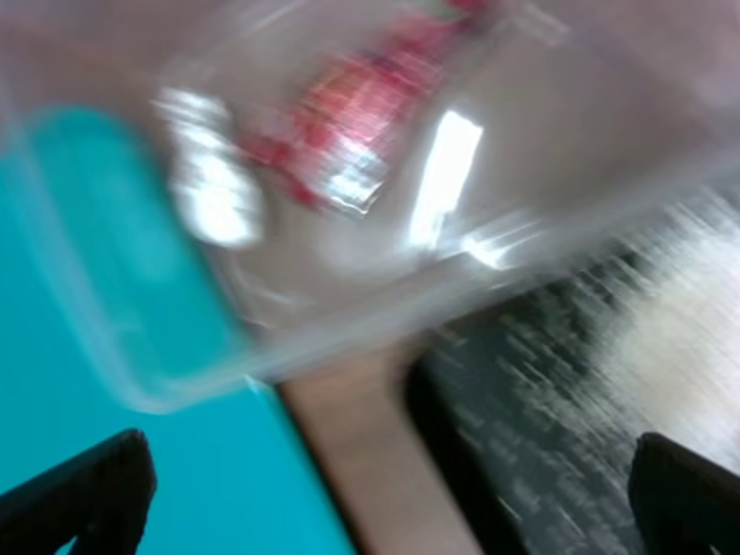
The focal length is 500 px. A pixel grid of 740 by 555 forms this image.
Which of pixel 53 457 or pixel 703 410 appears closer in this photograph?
pixel 703 410

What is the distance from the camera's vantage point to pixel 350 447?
0.288 metres

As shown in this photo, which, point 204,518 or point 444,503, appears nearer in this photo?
point 444,503

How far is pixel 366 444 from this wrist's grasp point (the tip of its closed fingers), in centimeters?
20.1

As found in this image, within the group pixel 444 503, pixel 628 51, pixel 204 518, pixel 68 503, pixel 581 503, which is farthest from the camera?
pixel 204 518

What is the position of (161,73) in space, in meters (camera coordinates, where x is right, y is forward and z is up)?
(-0.116, 0.280, 0.113)

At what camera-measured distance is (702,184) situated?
227 millimetres

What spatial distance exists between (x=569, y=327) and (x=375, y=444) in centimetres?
12.5

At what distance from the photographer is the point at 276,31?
10.40 inches

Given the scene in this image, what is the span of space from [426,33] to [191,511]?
307 mm

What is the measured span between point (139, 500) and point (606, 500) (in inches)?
9.63

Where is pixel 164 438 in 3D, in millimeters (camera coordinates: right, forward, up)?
(-126, 312, -99)

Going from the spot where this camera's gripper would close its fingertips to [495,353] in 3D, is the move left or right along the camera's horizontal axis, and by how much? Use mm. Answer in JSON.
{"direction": "right", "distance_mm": 62}

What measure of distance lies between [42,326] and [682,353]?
0.369 m

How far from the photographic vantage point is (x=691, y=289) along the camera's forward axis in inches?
9.17

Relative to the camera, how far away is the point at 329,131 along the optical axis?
254 mm

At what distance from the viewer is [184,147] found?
26.0 centimetres

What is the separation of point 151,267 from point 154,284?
10 mm

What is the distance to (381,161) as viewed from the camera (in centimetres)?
26.2

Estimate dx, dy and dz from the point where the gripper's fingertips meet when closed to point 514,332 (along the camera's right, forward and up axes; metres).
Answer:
(0.071, 0.161, 0.006)

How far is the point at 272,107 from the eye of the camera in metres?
0.270

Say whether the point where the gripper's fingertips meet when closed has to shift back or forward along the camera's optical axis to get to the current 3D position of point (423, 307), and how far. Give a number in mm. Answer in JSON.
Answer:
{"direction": "forward", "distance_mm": 173}

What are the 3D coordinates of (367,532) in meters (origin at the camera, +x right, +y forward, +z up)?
(-0.001, 0.293, -0.150)

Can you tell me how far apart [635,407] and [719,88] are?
0.158 metres

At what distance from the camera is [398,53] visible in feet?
0.797

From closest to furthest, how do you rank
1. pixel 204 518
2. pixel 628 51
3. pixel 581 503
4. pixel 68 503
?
pixel 68 503 → pixel 628 51 → pixel 581 503 → pixel 204 518

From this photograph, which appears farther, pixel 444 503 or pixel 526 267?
pixel 444 503
